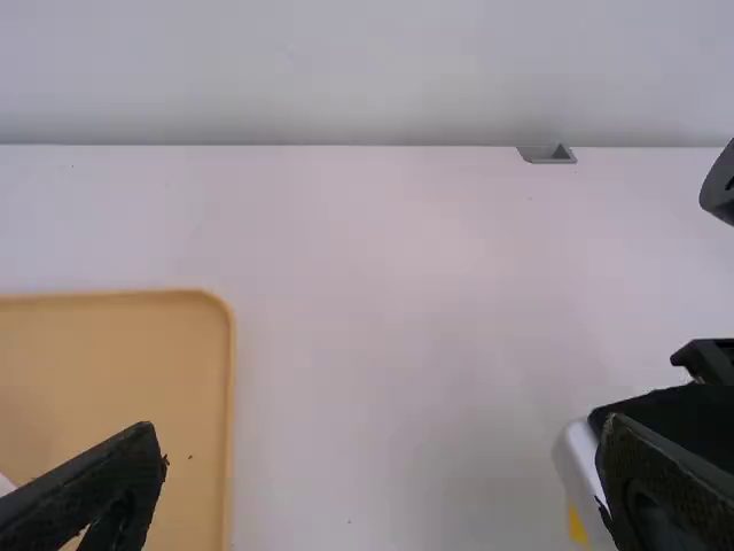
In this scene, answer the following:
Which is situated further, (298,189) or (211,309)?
(298,189)

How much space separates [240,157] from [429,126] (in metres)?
0.206

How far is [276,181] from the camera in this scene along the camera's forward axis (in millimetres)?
413

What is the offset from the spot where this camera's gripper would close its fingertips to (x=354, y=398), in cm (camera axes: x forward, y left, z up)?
(19.7, 1.5, -4.3)

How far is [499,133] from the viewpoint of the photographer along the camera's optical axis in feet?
1.701

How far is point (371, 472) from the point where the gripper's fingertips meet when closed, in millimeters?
187

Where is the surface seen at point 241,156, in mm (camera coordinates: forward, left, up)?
(428, 130, 118)

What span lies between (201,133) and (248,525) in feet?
1.189

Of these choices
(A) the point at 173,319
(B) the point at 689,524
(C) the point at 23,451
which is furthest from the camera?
(A) the point at 173,319

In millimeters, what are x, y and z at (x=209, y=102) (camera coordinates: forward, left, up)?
(423, 159, 168)

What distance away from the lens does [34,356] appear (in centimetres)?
27.7

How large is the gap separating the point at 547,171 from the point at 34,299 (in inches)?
18.66

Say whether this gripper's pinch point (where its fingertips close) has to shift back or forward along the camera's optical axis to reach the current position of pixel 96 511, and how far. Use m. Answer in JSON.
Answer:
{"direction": "back", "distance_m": 0.021}

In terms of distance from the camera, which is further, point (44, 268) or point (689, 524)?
point (44, 268)

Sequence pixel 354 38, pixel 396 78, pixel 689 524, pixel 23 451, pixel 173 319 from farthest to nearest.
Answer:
pixel 396 78, pixel 354 38, pixel 173 319, pixel 23 451, pixel 689 524

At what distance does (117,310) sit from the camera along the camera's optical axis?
0.304m

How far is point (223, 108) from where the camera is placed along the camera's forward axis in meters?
0.431

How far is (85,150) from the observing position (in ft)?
1.323

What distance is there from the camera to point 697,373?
18.5 cm

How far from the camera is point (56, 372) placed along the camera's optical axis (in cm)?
27.2

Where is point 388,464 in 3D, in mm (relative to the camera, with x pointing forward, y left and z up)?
(269, -7, -111)

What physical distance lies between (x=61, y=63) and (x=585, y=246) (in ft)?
1.595

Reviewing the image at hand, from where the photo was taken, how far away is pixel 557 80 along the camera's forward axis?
47.9 centimetres

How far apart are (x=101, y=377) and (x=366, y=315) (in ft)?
0.579

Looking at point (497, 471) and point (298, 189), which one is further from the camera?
point (298, 189)

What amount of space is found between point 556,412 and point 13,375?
34.6 cm

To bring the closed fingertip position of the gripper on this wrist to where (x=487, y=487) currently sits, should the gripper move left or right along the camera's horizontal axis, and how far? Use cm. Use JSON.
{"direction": "right", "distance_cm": 6.6}
